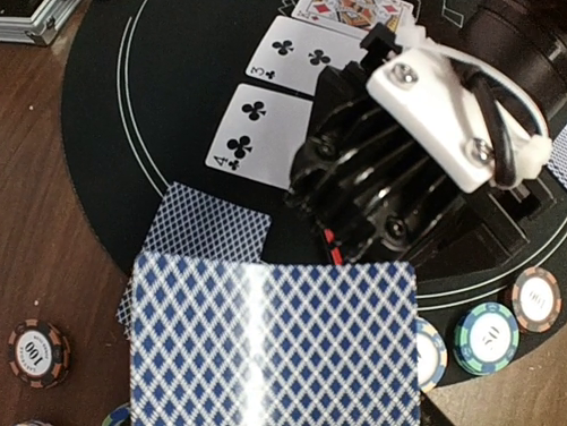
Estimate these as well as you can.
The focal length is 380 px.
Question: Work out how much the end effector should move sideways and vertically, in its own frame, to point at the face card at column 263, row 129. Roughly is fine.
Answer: 0.02 m left and 0.03 m up

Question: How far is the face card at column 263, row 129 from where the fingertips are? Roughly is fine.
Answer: approximately 0.17 m

